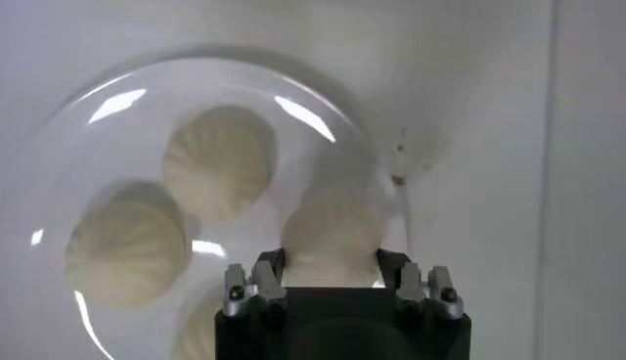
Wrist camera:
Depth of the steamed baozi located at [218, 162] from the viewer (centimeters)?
27.6 cm
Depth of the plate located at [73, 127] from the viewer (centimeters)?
25.4 cm
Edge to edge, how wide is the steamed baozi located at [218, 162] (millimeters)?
90 mm
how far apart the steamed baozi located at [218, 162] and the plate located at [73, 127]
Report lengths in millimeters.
115 mm
